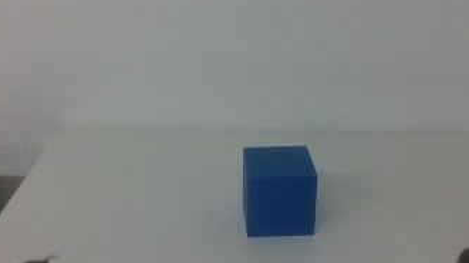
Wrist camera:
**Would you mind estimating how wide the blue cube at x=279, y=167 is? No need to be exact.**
5 centimeters

